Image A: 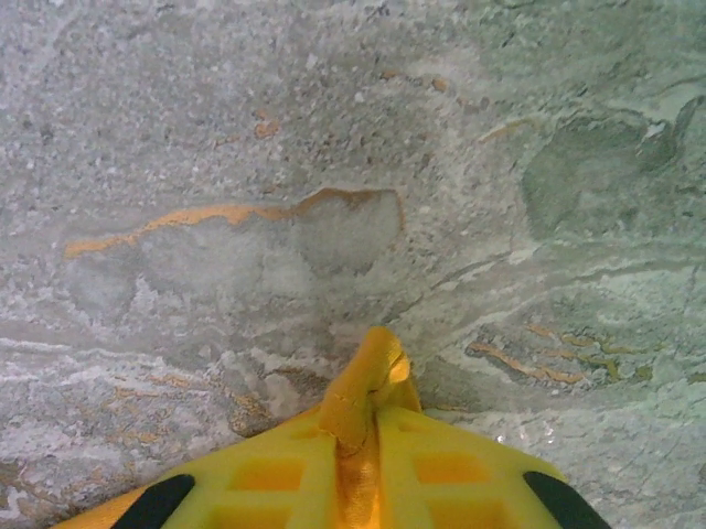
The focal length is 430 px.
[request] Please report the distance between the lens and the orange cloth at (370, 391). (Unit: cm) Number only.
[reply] 8
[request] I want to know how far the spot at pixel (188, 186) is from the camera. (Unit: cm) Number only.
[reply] 8
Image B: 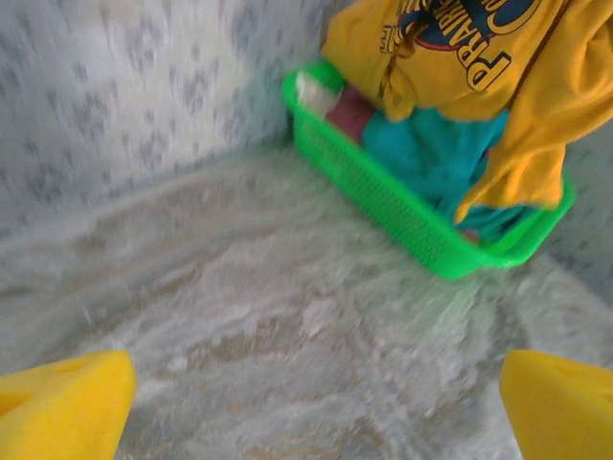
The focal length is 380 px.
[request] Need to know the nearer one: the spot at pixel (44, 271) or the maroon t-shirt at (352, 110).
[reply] spot at pixel (44, 271)
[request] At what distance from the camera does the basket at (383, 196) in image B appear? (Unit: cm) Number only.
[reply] 44
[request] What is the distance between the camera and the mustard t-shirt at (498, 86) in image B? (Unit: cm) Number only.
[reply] 29
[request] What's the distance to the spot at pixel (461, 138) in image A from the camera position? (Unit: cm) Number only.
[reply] 8
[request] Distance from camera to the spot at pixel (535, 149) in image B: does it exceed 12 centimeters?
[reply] yep
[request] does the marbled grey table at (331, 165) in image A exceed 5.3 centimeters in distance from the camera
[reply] yep
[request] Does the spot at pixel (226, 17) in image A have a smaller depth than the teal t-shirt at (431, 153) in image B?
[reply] yep
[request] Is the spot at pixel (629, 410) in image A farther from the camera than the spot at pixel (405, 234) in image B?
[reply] nope
